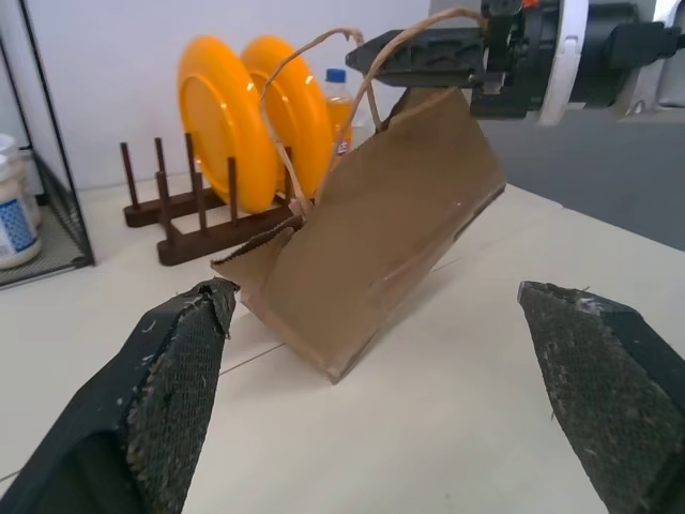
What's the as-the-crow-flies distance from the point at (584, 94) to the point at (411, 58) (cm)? 8.8 cm
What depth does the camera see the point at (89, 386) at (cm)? 6.2 cm
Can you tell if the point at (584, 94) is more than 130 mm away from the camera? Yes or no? Yes
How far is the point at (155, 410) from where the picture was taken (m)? 0.063 m
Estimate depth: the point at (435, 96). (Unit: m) 0.237 m
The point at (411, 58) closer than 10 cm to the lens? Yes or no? No
